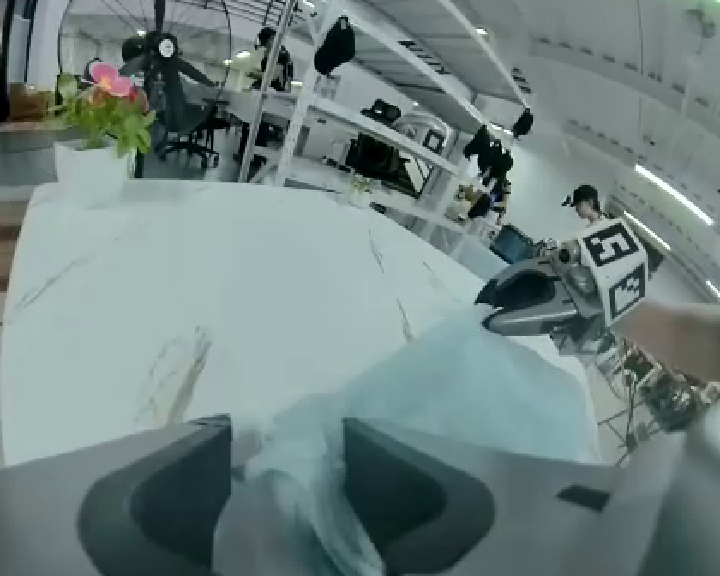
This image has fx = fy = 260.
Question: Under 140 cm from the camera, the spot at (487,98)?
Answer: nope

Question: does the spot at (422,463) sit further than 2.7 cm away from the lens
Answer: yep

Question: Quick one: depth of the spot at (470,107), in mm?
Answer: 1597 mm

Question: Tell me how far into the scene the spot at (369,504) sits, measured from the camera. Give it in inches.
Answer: 2.9 in

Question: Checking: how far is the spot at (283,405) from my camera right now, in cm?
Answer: 13.6 cm

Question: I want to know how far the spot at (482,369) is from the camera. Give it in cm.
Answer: 24.3 cm

